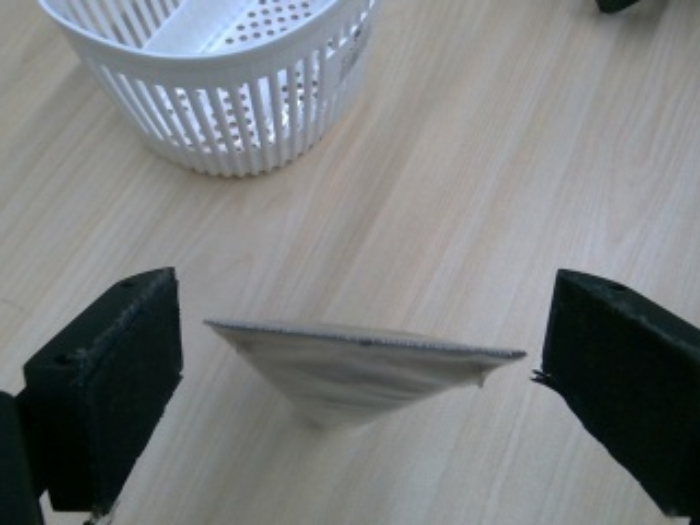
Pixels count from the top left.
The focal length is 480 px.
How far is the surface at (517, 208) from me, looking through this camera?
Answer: From the viewpoint of this photo, the surface at (517, 208) is 26.2 cm away.
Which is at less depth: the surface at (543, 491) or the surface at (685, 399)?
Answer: Measured from the camera, the closer of the surface at (543, 491) and the surface at (685, 399) is the surface at (685, 399).
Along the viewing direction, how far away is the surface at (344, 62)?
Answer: From the viewpoint of this photo, the surface at (344, 62) is 21.4 cm away.
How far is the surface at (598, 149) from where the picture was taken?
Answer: From where the picture was taken, the surface at (598, 149) is about 27.7 cm away.
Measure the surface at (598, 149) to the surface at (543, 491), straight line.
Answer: The estimated distance from the surface at (543, 491) to the surface at (598, 149) is 18.5 cm.
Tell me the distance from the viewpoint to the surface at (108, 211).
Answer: Judging by eye, the surface at (108, 211) is 24.6 cm from the camera.
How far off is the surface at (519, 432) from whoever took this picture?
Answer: The distance between the camera and the surface at (519, 432) comes out to 22.7 cm.
